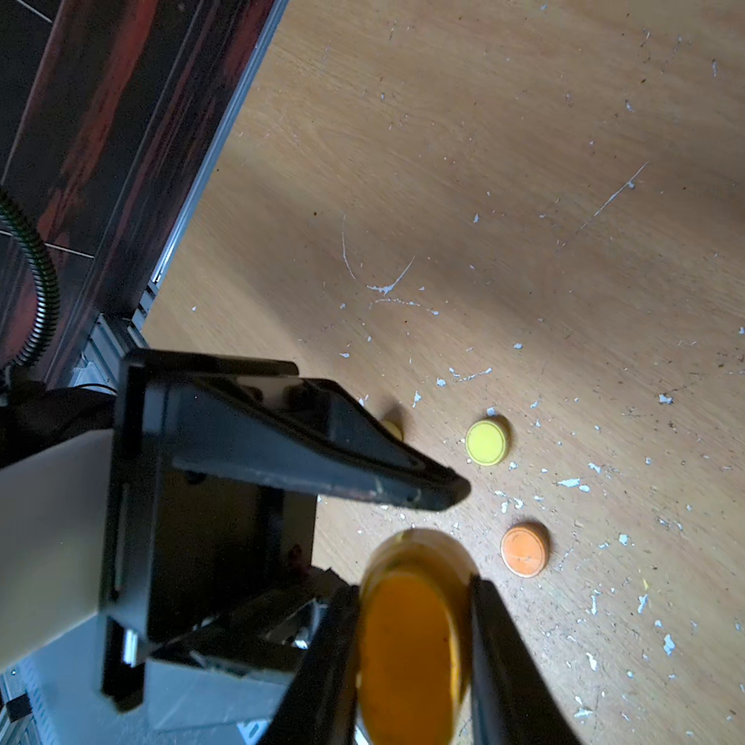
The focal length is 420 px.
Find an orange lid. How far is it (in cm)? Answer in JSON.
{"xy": [524, 550], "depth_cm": 29.9}
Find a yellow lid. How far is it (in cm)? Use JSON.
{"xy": [488, 442], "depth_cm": 31.8}
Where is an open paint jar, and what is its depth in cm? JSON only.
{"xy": [410, 645], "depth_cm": 8.1}
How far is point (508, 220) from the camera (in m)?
0.332
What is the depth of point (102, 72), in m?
0.489
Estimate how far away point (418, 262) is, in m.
0.370
